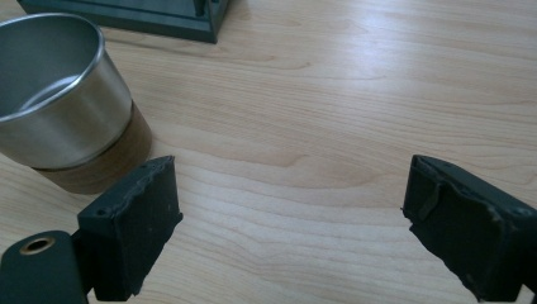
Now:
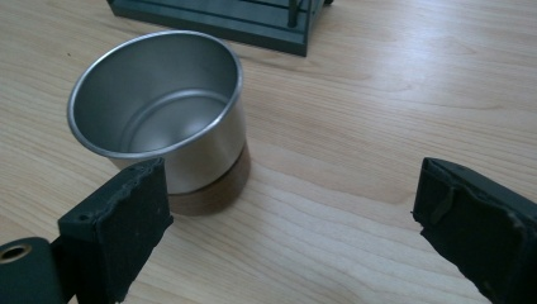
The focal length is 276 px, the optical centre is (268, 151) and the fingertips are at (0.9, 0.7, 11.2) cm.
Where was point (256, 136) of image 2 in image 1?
[162, 118]
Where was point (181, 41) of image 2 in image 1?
[56, 23]
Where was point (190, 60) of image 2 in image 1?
[71, 43]
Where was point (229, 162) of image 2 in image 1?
[111, 132]
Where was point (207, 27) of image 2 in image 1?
[119, 20]
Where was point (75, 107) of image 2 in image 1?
out of view
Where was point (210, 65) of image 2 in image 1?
[90, 46]
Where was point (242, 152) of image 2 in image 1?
[130, 124]
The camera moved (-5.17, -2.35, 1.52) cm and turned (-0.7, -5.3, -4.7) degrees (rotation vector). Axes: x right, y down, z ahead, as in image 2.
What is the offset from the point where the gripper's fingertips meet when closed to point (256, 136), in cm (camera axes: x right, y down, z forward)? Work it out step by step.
Match in image 1: (162, 118)
Lens distortion: small
With the camera's turn undone = (162, 118) rotated by (0.7, 5.3, 4.7) degrees = (193, 108)
Parallax in x = 193 - 256 = -63 px
Pixels from centre = 193 - 268 = -75 px
Depth = (focal length * move right - pixels from centre * move ahead) / parallax = (276 * (-5.17) - (-75) * 1.52) / (-63) = (-1426.92 - (-114)) / (-63) = -1312.92 / (-63) = 20.8 cm
Right of the camera = (x - centre x) * depth / focal length = (256 - 268) * 20.8 / 276 = -0.9 cm
Down from the camera = (y - centre y) * depth / focal length = (136 - 151) * 20.8 / 276 = -1.1 cm
From the fingertips = (right, down, depth) - fingertips = (-0.9, -1.1, 20.8) - (0.9, 0.7, 11.2) = (-1.8, -1.8, 9.6) cm
Between the fingers? no
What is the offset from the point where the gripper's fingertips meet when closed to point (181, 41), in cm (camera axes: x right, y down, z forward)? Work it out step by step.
Match in image 1: (56, 23)
Lens distortion: small
With the camera's turn undone = (56, 23) rotated by (0.7, 5.3, 4.7) degrees = (103, 12)
Parallax in x = 103 - 181 = -78 px
Pixels from centre = 103 - 268 = -165 px
Depth = (focal length * move right - pixels from centre * move ahead) / parallax = (276 * (-5.17) - (-165) * 1.52) / (-78) = (-1426.92 - (-250.8)) / (-78) = -1176.12 / (-78) = 15.1 cm
Right of the camera = (x - centre x) * depth / focal length = (181 - 268) * 15.1 / 276 = -4.8 cm
Down from the camera = (y - centre y) * depth / focal length = (41 - 151) * 15.1 / 276 = -6.0 cm
From the fingertips = (right, down, depth) - fingertips = (-4.8, -6.0, 15.1) - (0.9, 0.7, 11.2) = (-5.7, -6.7, 3.9) cm
Between the fingers? no
